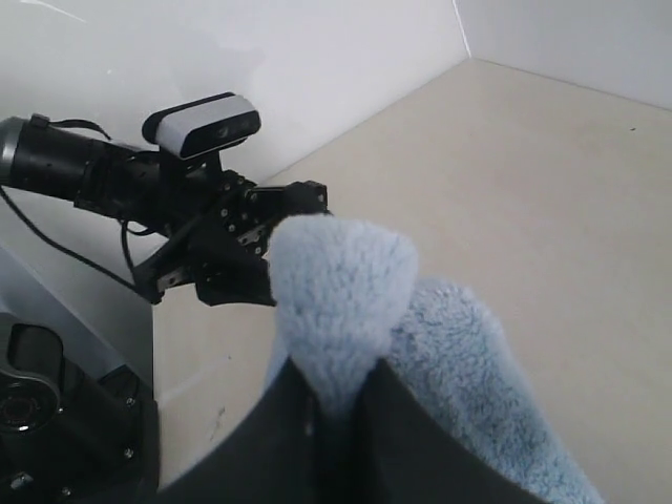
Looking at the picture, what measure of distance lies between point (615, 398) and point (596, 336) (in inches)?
2.33

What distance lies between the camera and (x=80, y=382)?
51.3cm

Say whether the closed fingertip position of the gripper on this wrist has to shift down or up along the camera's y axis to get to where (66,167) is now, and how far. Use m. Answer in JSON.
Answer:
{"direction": "up", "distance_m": 0.079}

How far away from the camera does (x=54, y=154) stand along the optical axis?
0.384m

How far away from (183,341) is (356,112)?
50.5 cm

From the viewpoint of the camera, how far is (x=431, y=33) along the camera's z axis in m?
0.934

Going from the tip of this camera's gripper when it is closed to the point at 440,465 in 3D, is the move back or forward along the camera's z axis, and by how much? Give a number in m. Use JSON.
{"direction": "back", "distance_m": 0.053}

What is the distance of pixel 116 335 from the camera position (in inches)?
36.11

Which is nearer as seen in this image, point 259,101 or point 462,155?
point 462,155

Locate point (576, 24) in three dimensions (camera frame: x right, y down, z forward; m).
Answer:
(0.315, -0.268, 0.679)

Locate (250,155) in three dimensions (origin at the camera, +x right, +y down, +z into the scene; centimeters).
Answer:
(-14.6, -13.0, 89.8)

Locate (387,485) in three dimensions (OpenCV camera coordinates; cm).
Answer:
(0.6, 3.0, 6.2)

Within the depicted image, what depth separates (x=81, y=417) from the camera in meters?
0.498

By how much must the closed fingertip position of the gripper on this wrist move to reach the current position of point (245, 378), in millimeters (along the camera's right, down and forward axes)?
(-98, 131, 451)

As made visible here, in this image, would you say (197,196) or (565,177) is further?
(565,177)

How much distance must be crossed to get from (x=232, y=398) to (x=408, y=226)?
0.963 ft

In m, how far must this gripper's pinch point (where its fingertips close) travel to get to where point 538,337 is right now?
0.383

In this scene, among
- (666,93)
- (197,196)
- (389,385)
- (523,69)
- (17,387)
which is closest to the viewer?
(389,385)

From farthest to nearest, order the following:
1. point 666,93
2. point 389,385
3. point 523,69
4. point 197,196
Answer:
point 523,69 → point 666,93 → point 197,196 → point 389,385

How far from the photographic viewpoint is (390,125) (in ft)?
2.981

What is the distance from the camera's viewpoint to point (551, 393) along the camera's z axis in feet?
1.346

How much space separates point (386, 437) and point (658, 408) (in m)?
0.380

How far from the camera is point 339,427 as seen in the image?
9.0 centimetres

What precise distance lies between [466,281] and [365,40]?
522 mm

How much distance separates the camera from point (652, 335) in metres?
0.412

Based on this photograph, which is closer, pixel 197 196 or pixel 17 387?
pixel 197 196

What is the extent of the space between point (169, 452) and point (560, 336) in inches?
15.62
